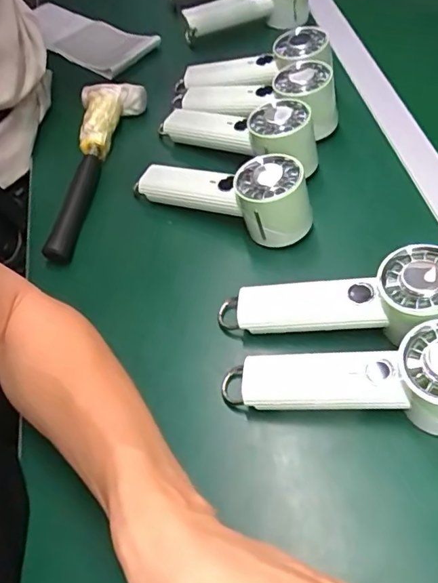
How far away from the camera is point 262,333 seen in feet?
1.378

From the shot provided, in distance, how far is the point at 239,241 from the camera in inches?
19.14

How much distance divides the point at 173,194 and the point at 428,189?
0.263 metres

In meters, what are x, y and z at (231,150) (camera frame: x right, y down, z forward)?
(0.014, -0.151, 0.539)

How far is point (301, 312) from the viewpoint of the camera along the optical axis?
1.320 feet

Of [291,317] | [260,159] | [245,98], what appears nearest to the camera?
[291,317]

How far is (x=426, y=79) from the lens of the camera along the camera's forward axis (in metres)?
1.176

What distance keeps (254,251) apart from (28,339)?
0.738 feet

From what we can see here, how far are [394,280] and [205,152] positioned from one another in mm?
282

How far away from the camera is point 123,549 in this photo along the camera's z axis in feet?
0.719

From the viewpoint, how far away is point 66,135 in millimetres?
708

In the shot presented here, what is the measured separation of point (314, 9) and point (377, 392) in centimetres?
61.9

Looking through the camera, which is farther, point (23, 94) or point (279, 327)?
point (23, 94)

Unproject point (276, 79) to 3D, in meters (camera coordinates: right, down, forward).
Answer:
(0.063, -0.229, 0.538)

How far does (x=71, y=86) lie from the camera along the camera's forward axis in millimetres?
704

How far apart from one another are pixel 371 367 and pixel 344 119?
0.351m

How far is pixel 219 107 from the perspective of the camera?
21.84 inches

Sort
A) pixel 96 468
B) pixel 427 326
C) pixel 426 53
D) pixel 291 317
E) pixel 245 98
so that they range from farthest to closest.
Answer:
pixel 426 53
pixel 245 98
pixel 291 317
pixel 427 326
pixel 96 468

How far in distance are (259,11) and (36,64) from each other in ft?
0.946

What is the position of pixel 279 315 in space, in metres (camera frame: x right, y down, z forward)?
(0.049, 0.019, 0.406)

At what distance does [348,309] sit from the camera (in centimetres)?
39.1

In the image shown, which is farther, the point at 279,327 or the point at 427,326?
the point at 279,327

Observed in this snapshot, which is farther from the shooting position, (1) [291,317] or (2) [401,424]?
(1) [291,317]
